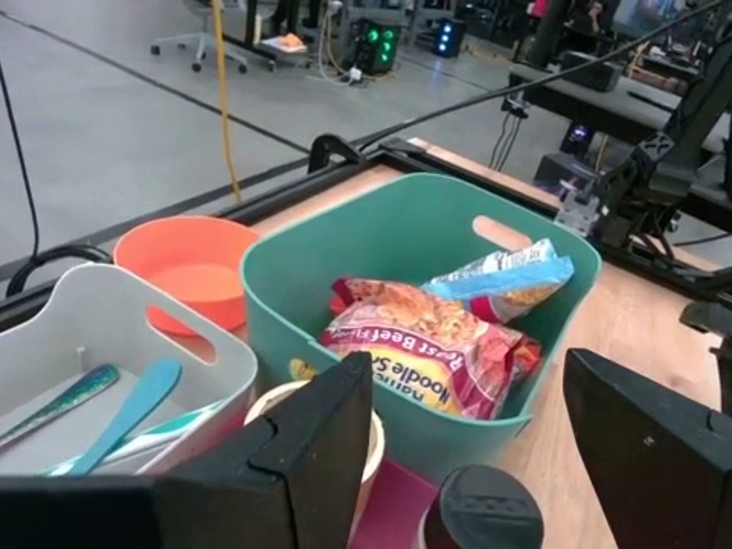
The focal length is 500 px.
Next: point x=485, y=500 or the teal bin seen at x=383, y=250, which is closer to the camera?
Point x=485, y=500

what is distance of point x=542, y=468 to the camera
Give it in mm.
Approximately 352 mm

how far away is point x=26, y=327 from the teal bin seen at x=383, y=250
Give it in mm.
Approximately 260 mm

Can you tell how far point x=346, y=375 is from the camera (mm)?
Approximately 91 mm

As seen in the photo, which lies farther from the camera: point x=144, y=314 or point x=520, y=112?
Point x=520, y=112

Judging from the image, how far is point x=542, y=468 from point x=144, y=314 (mm)?
Approximately 297 mm

